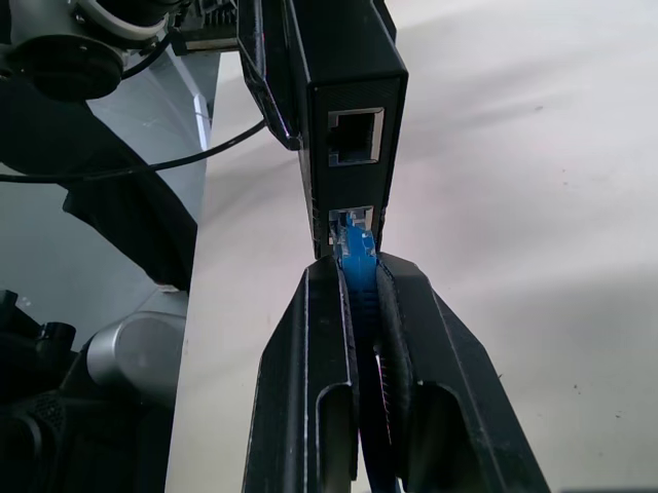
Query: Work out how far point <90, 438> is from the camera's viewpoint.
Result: That's 326 millimetres.
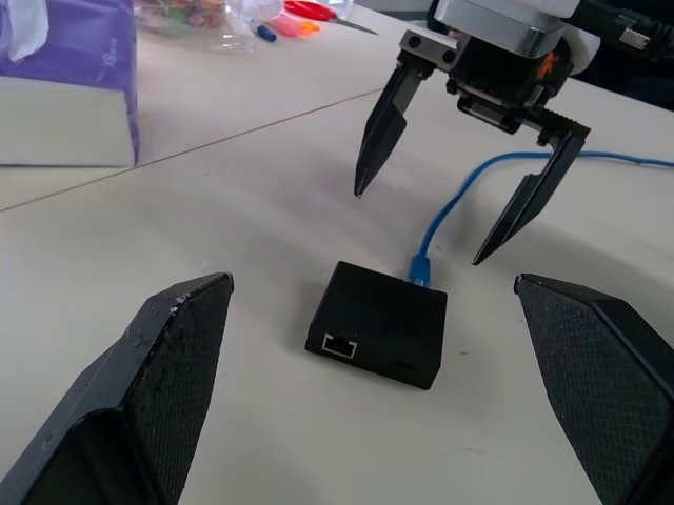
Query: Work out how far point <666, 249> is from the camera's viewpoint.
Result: That's 298 millimetres.
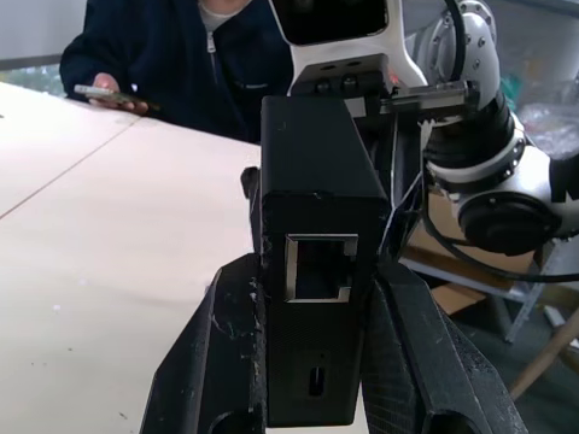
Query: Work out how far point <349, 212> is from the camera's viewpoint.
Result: That's 79 millimetres.
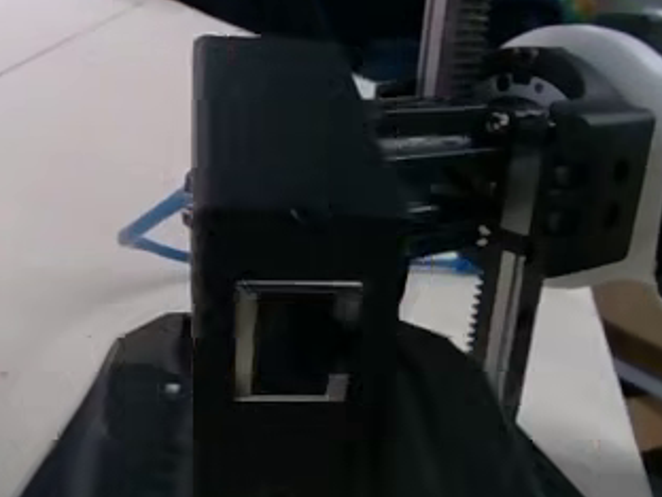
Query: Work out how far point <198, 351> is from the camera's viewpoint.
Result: That's 83 millimetres.
